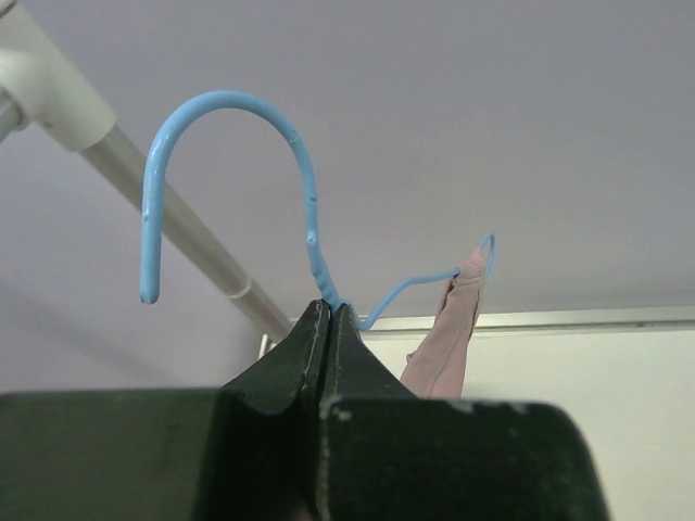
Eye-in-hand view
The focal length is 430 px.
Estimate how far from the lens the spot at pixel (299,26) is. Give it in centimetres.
About 31.6 cm
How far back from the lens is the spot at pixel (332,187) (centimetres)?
About 45.5 cm
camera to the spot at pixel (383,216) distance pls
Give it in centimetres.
About 48.5 cm
